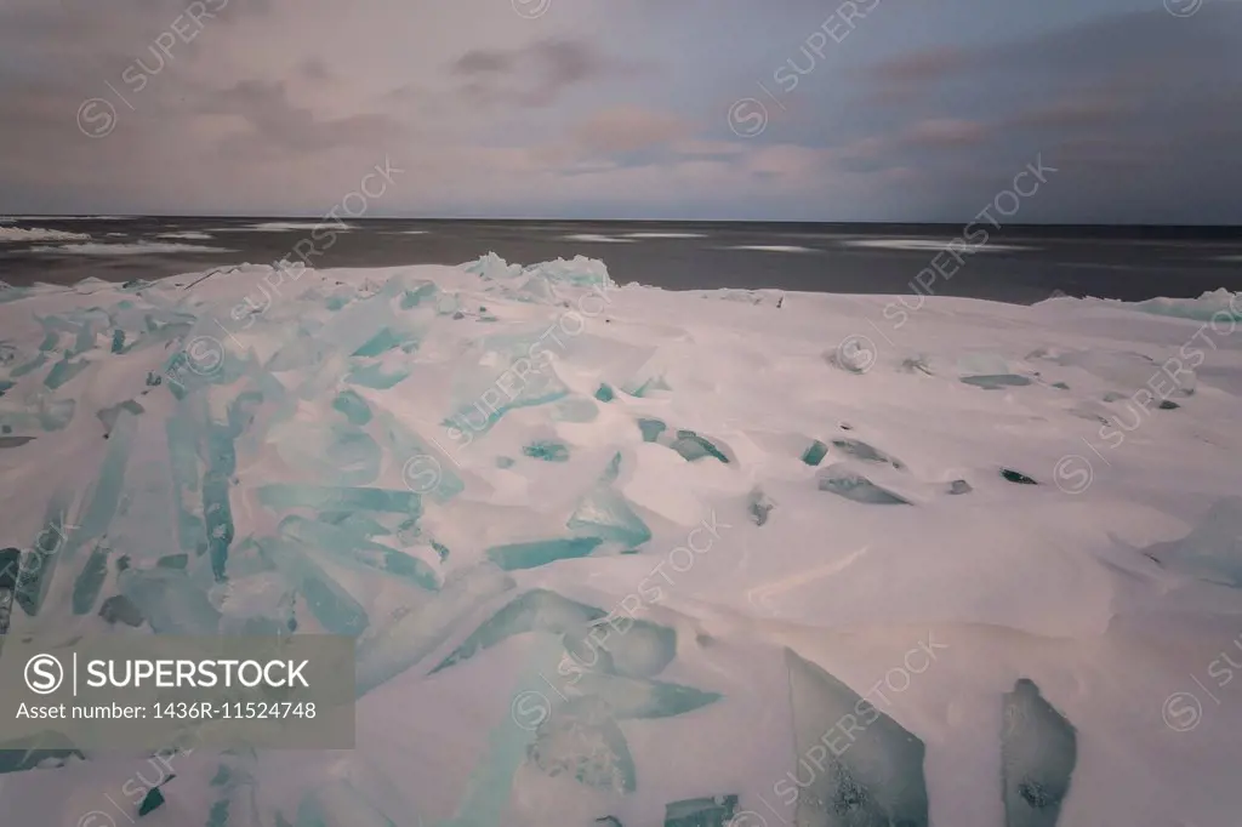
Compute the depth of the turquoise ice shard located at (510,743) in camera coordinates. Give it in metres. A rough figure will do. 1.94m
